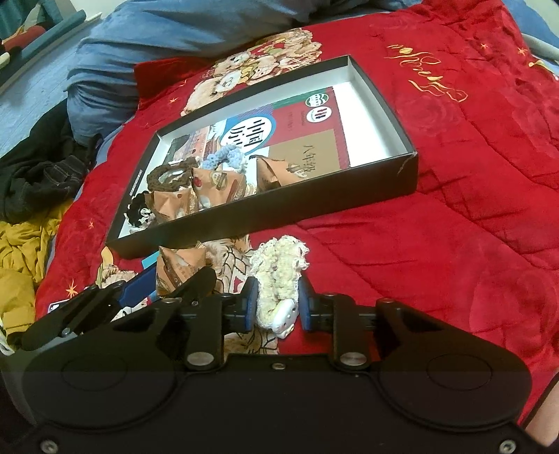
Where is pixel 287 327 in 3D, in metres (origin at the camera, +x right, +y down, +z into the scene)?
(0.005, 0.058, 0.132)

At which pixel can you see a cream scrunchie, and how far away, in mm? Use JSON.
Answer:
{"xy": [279, 272], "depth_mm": 150}

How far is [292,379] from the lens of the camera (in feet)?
0.163

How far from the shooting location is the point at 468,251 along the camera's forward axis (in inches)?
5.68

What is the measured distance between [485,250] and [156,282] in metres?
0.246

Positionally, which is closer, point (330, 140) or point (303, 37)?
point (330, 140)

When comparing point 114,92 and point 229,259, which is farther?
point 114,92

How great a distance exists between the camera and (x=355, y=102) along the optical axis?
0.275 meters

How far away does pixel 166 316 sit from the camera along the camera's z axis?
76mm

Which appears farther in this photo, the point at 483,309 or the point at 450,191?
the point at 450,191

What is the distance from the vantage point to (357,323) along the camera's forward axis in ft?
0.237

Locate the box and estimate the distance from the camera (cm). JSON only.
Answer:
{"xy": [297, 206], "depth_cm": 20.1}

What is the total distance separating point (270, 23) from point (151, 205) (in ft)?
1.812

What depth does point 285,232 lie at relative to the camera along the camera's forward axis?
0.218 m

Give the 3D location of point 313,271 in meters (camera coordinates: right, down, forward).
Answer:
(0.026, 0.038, 0.188)

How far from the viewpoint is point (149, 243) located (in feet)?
0.806

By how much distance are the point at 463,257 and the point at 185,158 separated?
348 mm

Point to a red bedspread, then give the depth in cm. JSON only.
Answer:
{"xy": [454, 227], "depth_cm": 15.8}

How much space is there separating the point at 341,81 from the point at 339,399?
1.162 ft

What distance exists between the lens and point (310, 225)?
8.23 inches
